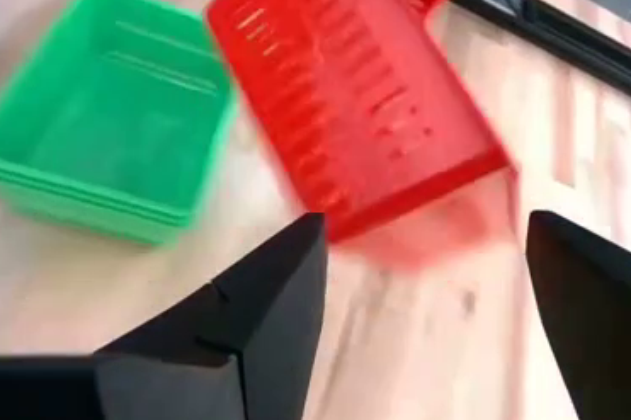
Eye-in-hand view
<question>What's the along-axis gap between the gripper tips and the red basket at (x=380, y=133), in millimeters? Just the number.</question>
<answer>44</answer>
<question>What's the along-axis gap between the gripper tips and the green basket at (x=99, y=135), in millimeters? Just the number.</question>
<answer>251</answer>
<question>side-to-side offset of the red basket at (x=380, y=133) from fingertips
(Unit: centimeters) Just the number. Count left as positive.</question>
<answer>+1.3</answer>
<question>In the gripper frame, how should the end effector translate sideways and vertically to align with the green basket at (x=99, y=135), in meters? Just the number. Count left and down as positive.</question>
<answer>[+0.205, +0.065]</answer>
